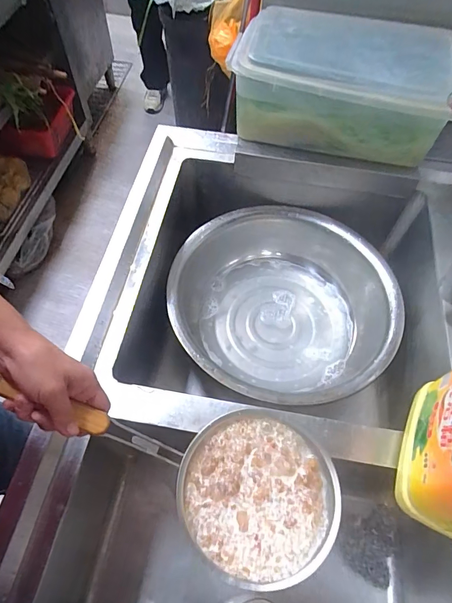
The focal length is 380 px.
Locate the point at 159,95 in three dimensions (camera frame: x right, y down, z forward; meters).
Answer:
(-0.374, -1.150, 2.172)

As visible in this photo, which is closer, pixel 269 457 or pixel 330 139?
pixel 269 457

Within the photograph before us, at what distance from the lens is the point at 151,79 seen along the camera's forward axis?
6.965 feet

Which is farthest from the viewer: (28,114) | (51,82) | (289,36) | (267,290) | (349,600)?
(51,82)

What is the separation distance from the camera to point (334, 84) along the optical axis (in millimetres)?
696

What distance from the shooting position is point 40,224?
1581 millimetres

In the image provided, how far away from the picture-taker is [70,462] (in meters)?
0.489

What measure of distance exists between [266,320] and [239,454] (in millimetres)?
490

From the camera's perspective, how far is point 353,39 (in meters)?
0.775

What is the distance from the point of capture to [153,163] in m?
0.899

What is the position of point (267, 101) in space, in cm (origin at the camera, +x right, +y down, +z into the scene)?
(8.1, -38.9, 75.8)

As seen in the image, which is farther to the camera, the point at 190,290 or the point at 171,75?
the point at 171,75

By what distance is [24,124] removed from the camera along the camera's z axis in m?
1.428

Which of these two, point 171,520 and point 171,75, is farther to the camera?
point 171,75

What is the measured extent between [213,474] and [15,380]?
23.2 centimetres

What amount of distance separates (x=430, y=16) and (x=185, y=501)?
3.608ft

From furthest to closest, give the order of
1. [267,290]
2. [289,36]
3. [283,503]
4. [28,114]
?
[28,114]
[267,290]
[289,36]
[283,503]

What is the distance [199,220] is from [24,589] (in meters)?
0.718

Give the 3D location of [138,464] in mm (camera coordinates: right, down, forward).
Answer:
(-171, 319, 721)

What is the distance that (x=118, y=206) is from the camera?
1.850 meters

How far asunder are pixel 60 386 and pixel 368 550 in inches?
23.63

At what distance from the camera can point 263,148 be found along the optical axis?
81.4 centimetres

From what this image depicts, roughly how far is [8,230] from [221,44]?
1.029 metres
